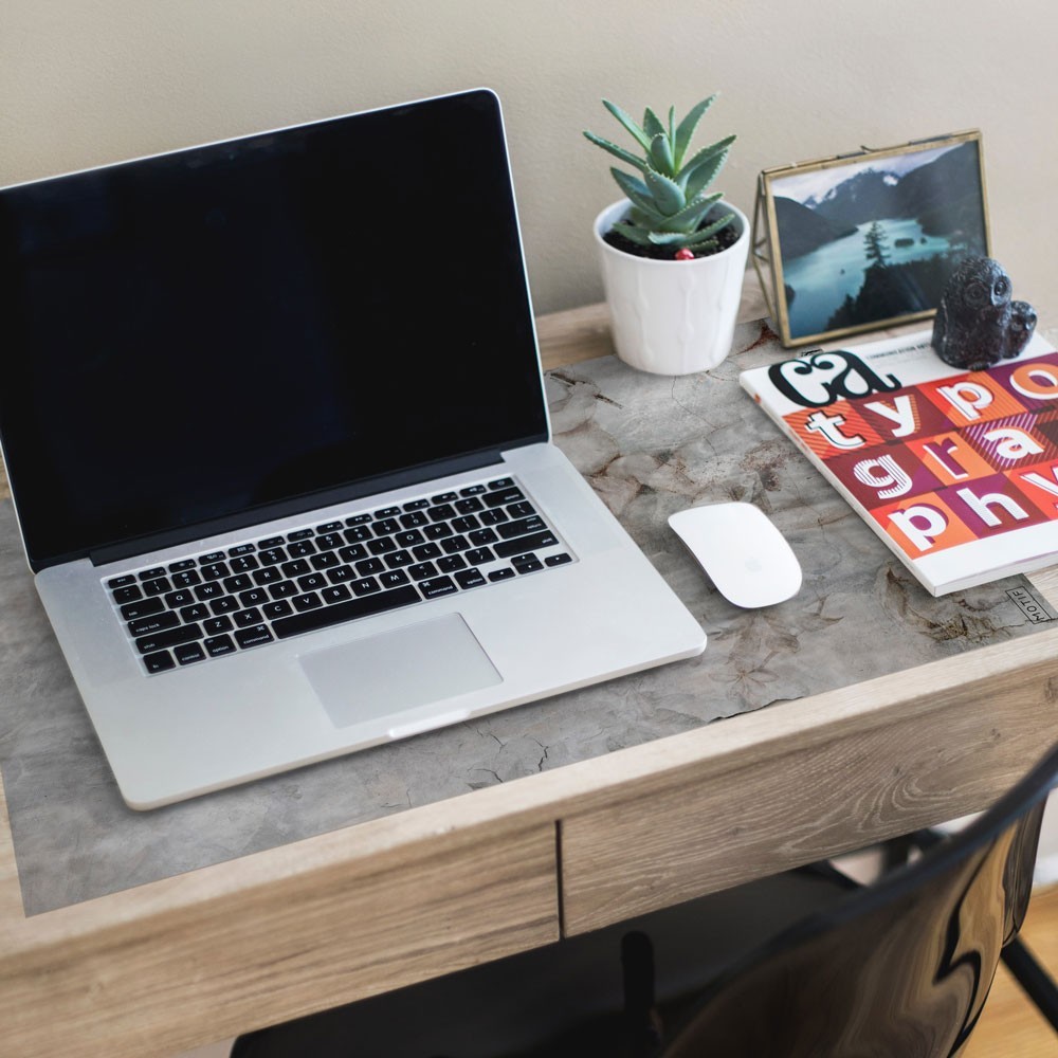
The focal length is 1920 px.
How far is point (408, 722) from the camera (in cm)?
112.1
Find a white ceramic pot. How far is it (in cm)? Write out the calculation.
Position in the image: (673, 301)
Endpoints: (599, 254), (732, 339)
Span in pixels = √((732 - 599)² + (339 - 254)²) = 158 px
True span ≈ 11.2 cm
Depth = focal length · true span / span in pixels = 1920 · 11.2 / 158 = 136.1 cm
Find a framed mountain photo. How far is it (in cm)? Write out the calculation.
Position in the image: (868, 234)
Endpoints: (764, 289), (982, 175)
Span in pixels = √((982 - 764)² + (289 - 175)²) = 246 px
True span ≈ 18.3 cm
Depth = focal length · true span / span in pixels = 1920 · 18.3 / 246 = 142.8 cm
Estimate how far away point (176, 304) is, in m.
1.212
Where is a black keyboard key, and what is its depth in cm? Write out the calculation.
Position in the image: (345, 612)
Endpoints: (274, 631), (418, 593)
Span in pixels = √((418 - 274)² + (631 - 593)²) = 149 px
True span ≈ 9.2 cm
Depth = focal length · true span / span in pixels = 1920 · 9.2 / 149 = 118.6 cm
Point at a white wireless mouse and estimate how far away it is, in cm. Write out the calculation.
Position in the image: (740, 552)
Endpoints: (678, 511), (795, 595)
Span in pixels = √((795 - 678)² + (595 - 511)²) = 144 px
True span ≈ 9.1 cm
Depth = focal length · true span / span in pixels = 1920 · 9.1 / 144 = 121.3 cm
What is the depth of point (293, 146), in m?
1.204
